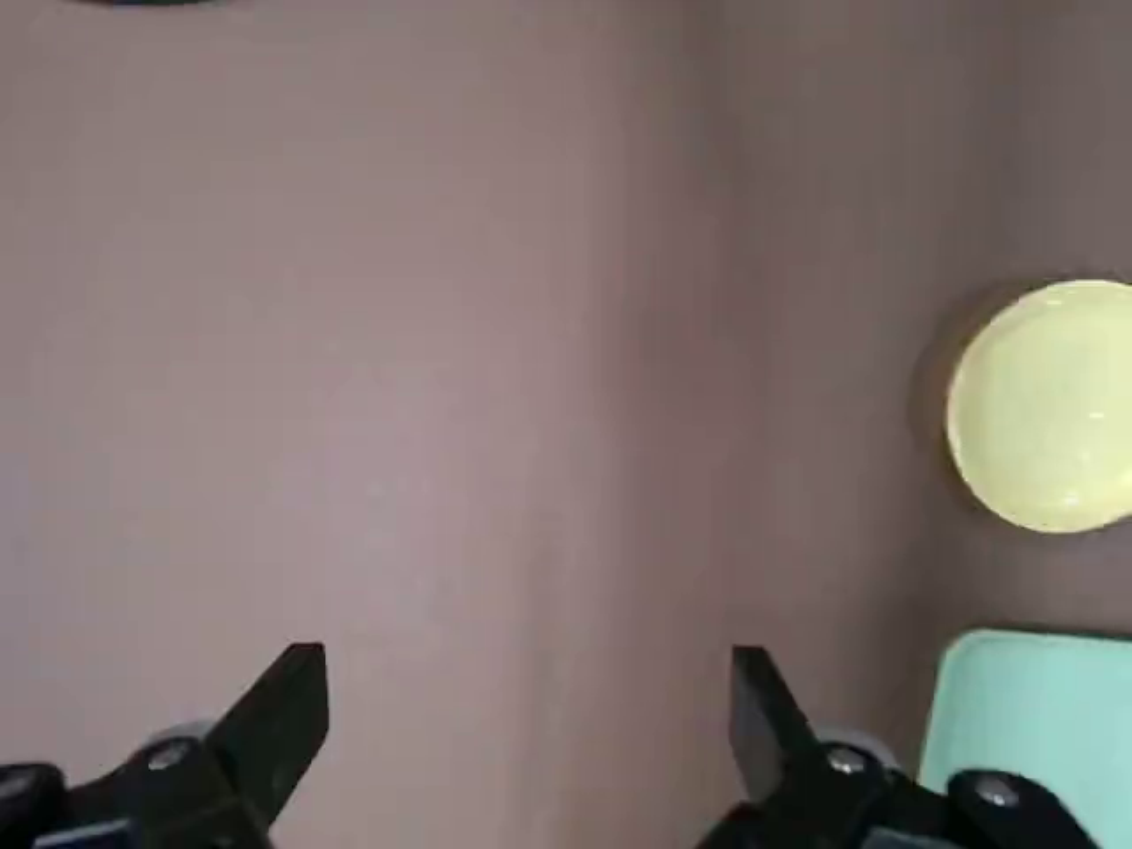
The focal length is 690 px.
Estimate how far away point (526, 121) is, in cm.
47.6
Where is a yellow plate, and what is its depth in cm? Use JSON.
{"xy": [1039, 398], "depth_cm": 51.1}
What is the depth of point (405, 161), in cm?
47.8
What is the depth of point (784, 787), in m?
0.094
